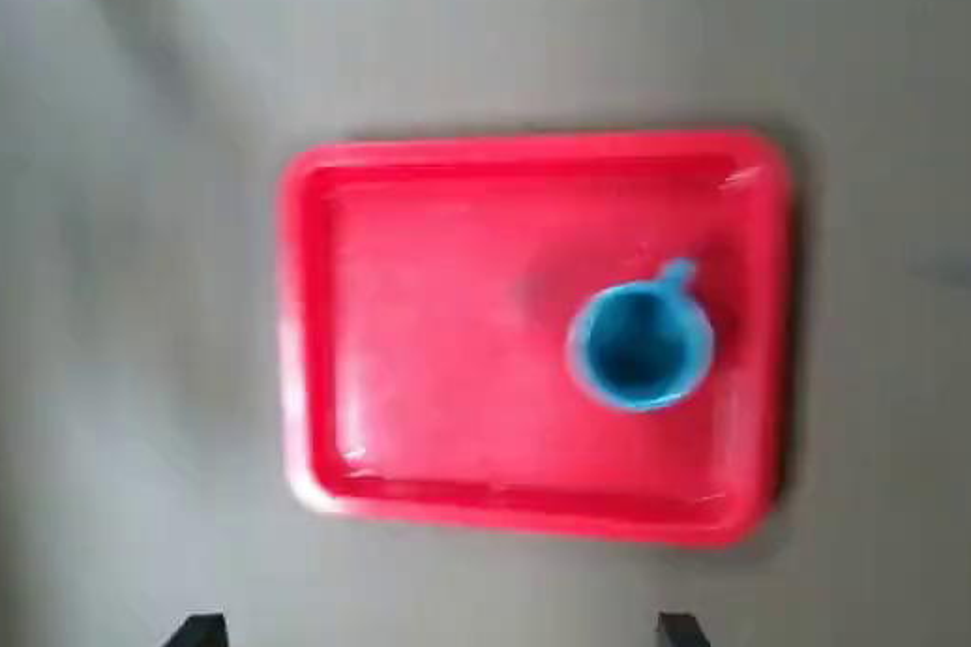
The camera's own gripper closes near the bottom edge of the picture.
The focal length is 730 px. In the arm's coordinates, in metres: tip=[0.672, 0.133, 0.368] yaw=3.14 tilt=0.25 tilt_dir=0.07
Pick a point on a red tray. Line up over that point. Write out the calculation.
Red tray: pixel (441, 259)
Spot straight below the gripper: (594, 393)
Gap right in the picture ≈ -0.116 m
Gap up in the picture ≈ 0.081 m
Picture right, in the arm's axes = (cos(yaw), sin(yaw)) = (cos(3.14), sin(3.14)) = (-1.000, 0.002)
Picture up, in the arm's axes = (-sin(yaw), cos(yaw)) = (-0.002, -1.000)
Move = gap right · picture right + gap up · picture up = -0.116 · (-1.000, 0.002) + 0.081 · (-0.002, -1.000) = (0.116, -0.081) m
New position = tip + move = (0.672, 0.133) + (0.116, -0.081) = (0.788, 0.052) m
Length of the move = √(0.116² + (-0.081)²) = 0.141 m
Lined up already (within 0.02 m)? 0.141 ≥ 0.02, so no
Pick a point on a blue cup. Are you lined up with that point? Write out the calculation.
Blue cup: pixel (642, 338)
Spot straight below the gripper: (594, 393)
Gap right in the picture ≈ 0.025 m
Gap up in the picture ≈ 0.027 m
Picture right, in the arm's axes = (cos(yaw), sin(yaw)) = (cos(3.14), sin(3.14)) = (-1.000, 0.002)
Picture up, in the arm's axes = (-sin(yaw), cos(yaw)) = (-0.002, -1.000)
Move = gap right · picture right + gap up · picture up = 0.025 · (-1.000, 0.002) + 0.027 · (-0.002, -1.000) = (-0.025, -0.027) m
New position = tip + move = (0.672, 0.133) + (-0.025, -0.027) = (0.647, 0.106) m
Length of the move = √((-0.025)² + (-0.027)²) = 0.037 m
Lined up (within 0.02 m)? 0.037 ≥ 0.02, so no
